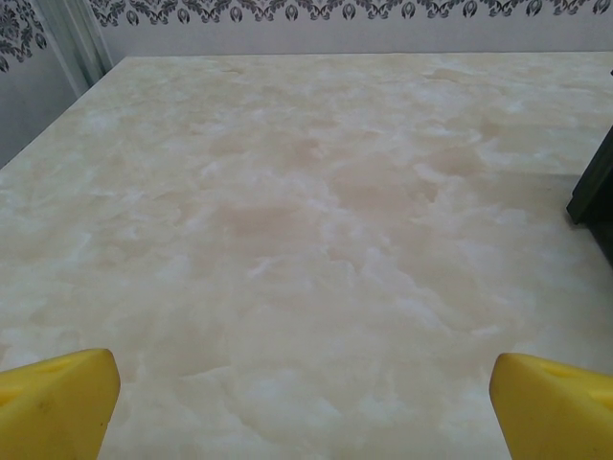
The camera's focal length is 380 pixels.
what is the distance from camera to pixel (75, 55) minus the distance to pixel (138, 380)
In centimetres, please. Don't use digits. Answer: Twenty-five centimetres
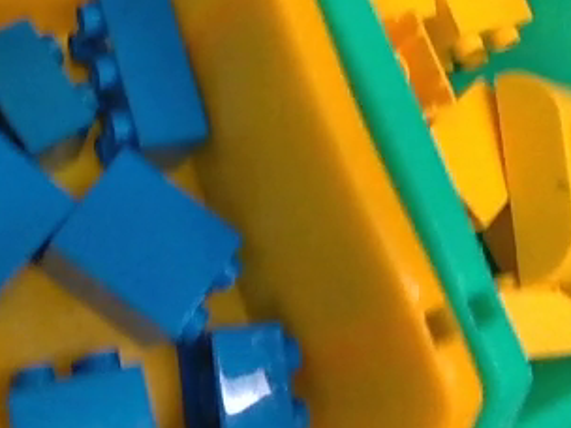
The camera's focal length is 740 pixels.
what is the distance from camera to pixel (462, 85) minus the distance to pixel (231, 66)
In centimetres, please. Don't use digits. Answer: Eight centimetres
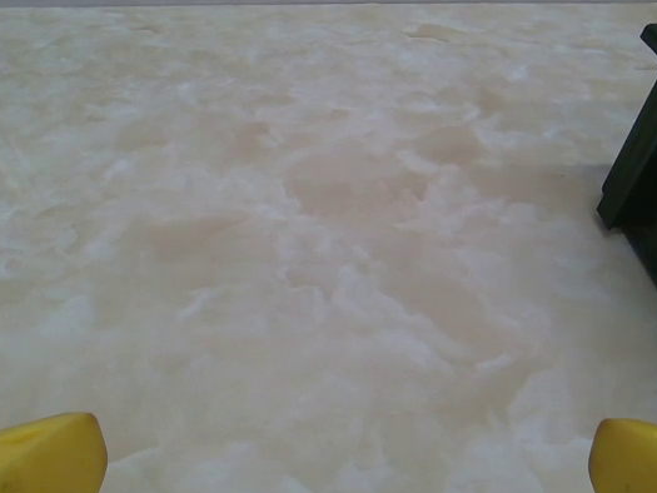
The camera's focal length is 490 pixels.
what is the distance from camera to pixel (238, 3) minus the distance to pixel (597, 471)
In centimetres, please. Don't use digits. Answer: Thirty-two centimetres
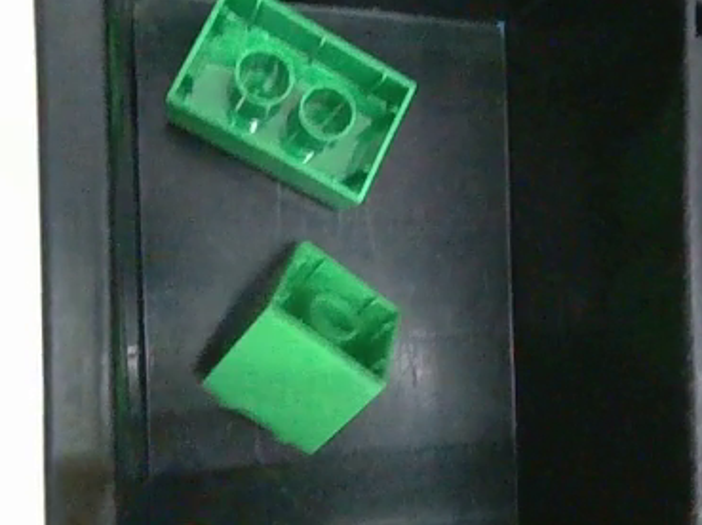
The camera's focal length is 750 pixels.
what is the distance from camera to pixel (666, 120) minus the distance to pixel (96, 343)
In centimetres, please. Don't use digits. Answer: Three centimetres
